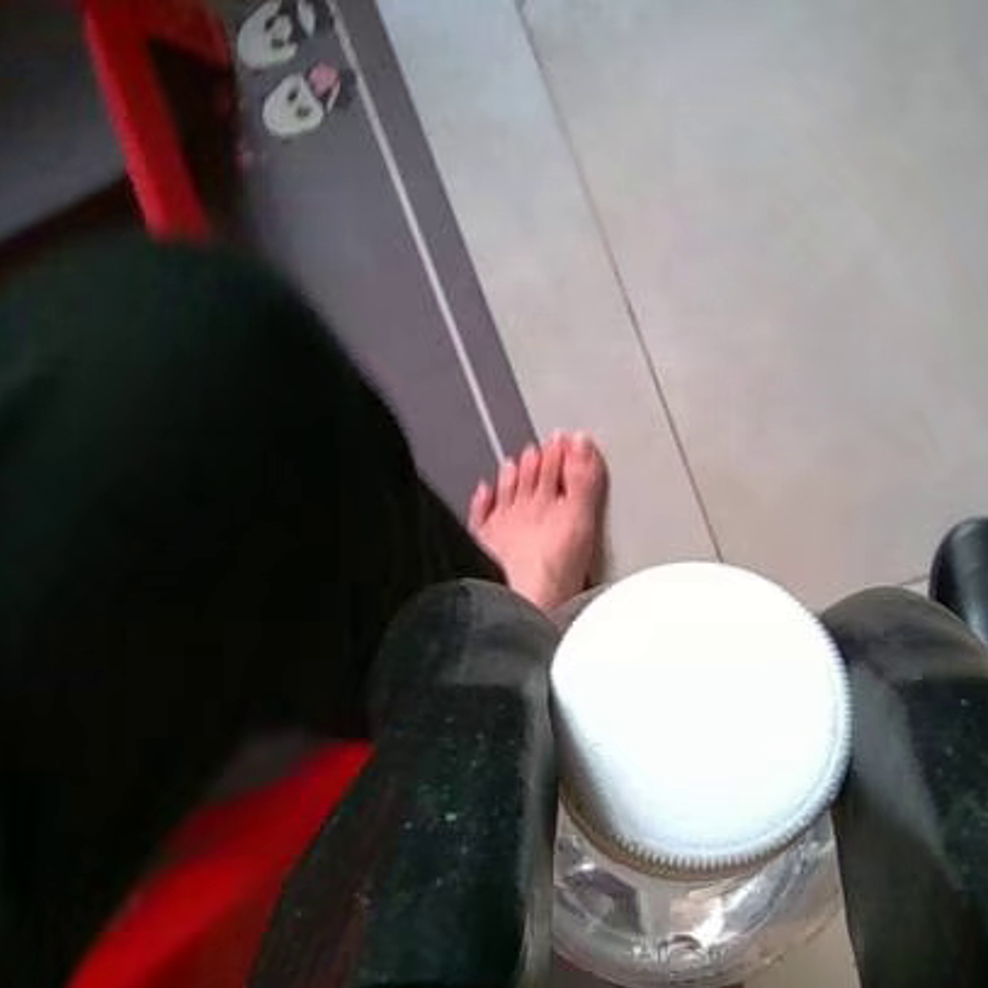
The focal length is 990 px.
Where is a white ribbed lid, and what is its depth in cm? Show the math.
Position in the image: (700, 690)
Edge pixels: (686, 565), (719, 867)
Size in pixels = sqrt((719 - 686)**2 + (867 - 565)**2) = 304 px
Physical size ~ 2.7 cm
Depth = focal length * physical size / size in pixels = 990 * 2.7 / 304 = 8.8 cm
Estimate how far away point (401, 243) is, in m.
0.72
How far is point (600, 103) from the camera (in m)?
0.68
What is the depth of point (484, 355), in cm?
71.4
